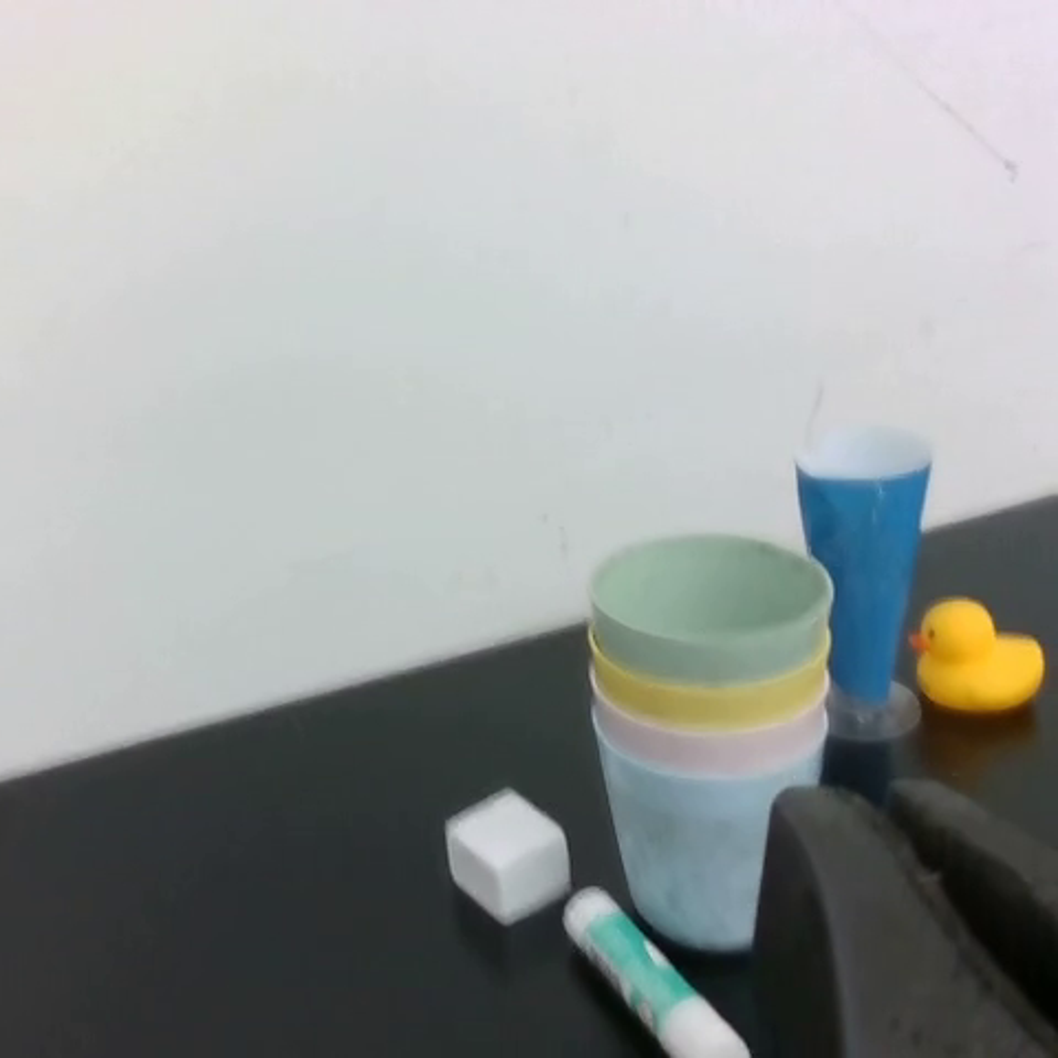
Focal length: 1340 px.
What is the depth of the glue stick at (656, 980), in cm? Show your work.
Actual size ≈ 2.1 cm
Opposite edges: (628, 1007), (674, 965)
Size in the image = √((674 − 628)² + (1007 − 965)²) = 62 px
Depth = focal length × actual size / size in the image = 1340 × 2.1 / 62 = 45.4 cm
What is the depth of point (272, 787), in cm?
62.4
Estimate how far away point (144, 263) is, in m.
0.601
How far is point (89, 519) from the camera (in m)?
0.636
